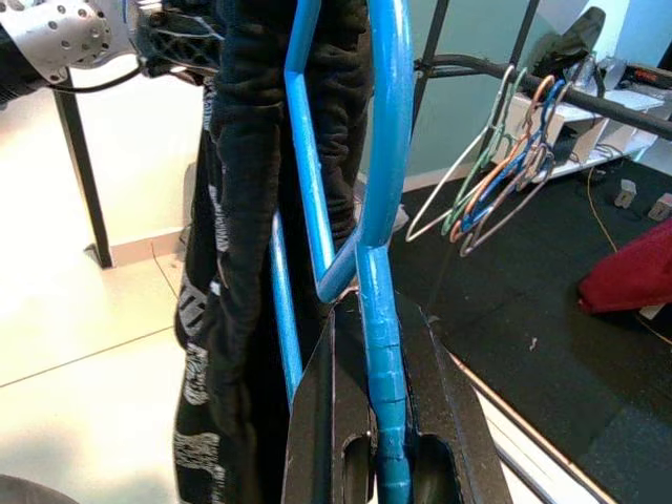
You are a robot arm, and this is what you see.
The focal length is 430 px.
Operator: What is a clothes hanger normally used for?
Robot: It is normally used for hanging up clothes so they stay neat or can dry.
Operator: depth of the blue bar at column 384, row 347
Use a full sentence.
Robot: From the viewpoint of this photo, the blue bar at column 384, row 347 is 7 centimeters away.
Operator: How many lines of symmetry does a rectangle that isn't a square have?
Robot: It has two lines of symmetry, each passing through the midpoints of opposite sides.
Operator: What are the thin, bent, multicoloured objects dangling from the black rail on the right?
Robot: Clothes hangers
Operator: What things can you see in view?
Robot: I can see black fabric, a blue hanger in front of me, more hangers on a black rail, a red object, a white shelf, dark matting, and part of another robot arm or gripper.
